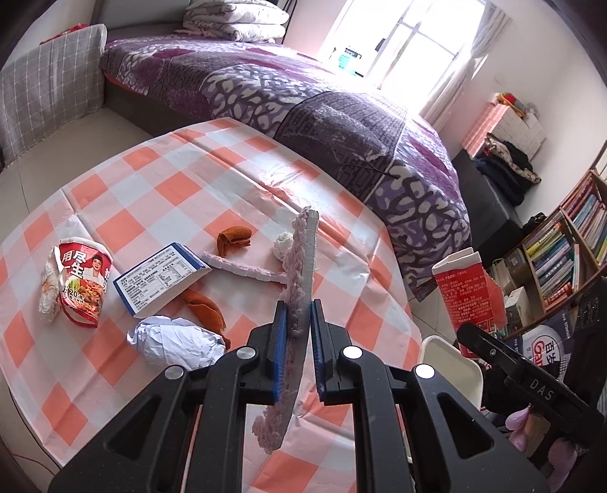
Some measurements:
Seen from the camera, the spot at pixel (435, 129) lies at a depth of 175.7 cm.
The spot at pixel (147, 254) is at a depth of 24.2 cm.
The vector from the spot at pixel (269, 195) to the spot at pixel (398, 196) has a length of 29.4 cm.
